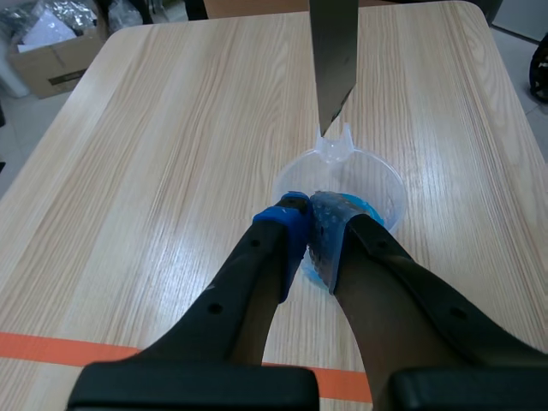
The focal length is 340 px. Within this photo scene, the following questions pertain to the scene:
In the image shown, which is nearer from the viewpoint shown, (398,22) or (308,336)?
(308,336)

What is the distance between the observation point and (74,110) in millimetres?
485

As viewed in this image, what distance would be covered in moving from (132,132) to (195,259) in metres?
0.221

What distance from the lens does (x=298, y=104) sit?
42.7 centimetres

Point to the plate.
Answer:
[334,51]

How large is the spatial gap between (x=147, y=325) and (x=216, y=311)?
255 mm

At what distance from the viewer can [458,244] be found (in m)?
0.295

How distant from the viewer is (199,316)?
2.65 inches

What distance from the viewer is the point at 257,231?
9.9 cm

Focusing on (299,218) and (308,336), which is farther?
(308,336)

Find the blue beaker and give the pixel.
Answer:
(377,183)

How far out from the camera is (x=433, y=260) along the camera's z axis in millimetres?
290

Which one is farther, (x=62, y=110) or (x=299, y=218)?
(x=62, y=110)

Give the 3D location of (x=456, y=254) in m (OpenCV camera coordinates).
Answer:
(0.156, 0.038, 0.291)

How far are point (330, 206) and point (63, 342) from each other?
293 mm

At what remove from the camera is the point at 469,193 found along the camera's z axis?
0.323 metres

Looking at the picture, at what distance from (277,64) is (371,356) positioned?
46.3cm

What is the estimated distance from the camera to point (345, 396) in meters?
0.242

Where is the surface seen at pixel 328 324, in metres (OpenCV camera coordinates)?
(0.042, 0.092, 0.272)
